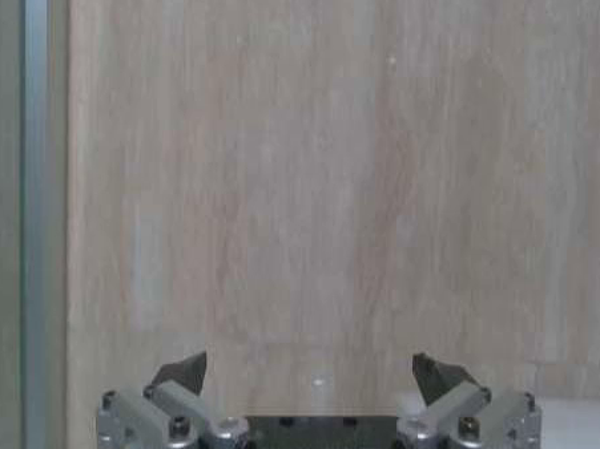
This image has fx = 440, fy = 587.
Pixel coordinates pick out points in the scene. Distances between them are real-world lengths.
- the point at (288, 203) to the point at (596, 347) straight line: 40.5 centimeters
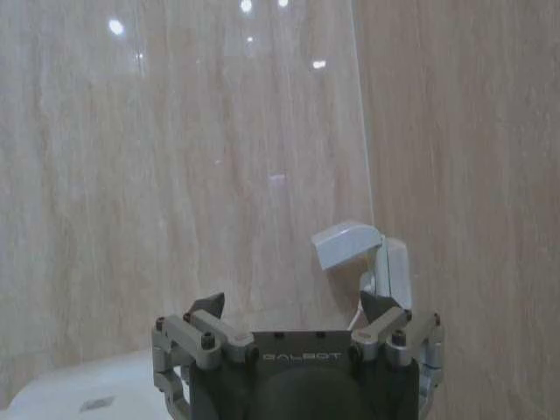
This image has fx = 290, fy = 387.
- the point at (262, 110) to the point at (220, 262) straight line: 25.9 centimeters
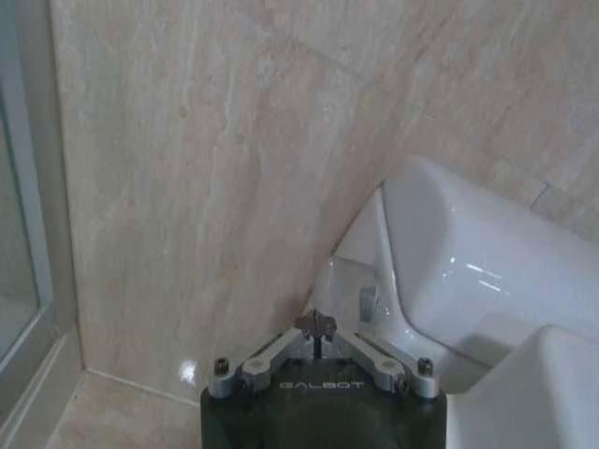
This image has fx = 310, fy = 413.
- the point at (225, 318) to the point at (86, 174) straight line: 26.0 centimeters
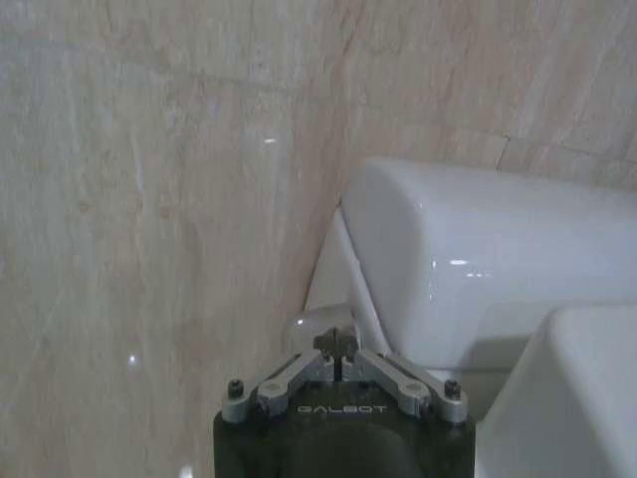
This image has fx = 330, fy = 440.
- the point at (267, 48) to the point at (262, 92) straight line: 2.8 centimeters
